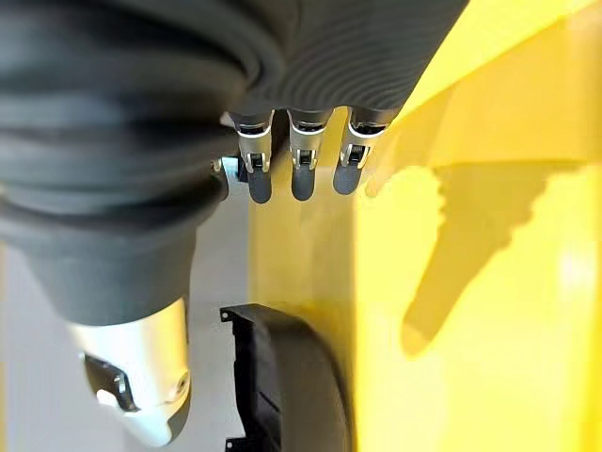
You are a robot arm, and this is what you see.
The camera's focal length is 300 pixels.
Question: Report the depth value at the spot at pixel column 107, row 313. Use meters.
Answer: Its depth is about 0.072 m.

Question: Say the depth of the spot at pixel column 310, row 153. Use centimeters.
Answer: Depth: 14.3 cm.

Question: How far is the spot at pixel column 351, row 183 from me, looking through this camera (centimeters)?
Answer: Its depth is about 15.2 cm.

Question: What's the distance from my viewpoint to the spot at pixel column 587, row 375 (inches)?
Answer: Looks like 3.1 in.

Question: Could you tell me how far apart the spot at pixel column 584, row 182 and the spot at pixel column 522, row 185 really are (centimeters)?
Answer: Around 1.5 cm, point to point.

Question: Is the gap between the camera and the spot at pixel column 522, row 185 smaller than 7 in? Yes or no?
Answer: Yes

